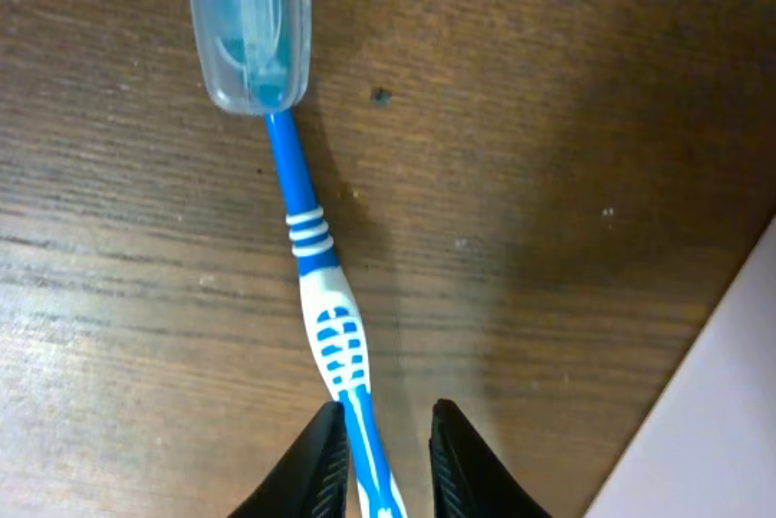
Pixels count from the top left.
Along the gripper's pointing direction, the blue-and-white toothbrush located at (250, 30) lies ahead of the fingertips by 16mm.
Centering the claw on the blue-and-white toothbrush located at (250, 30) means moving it 23mm left and 72mm up.
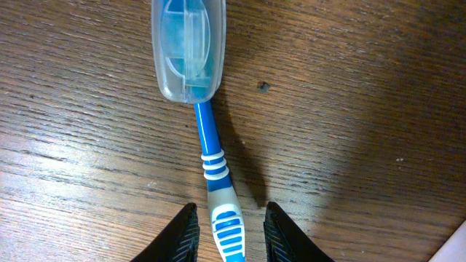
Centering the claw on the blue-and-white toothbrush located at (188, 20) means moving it 11mm left and 71mm up.
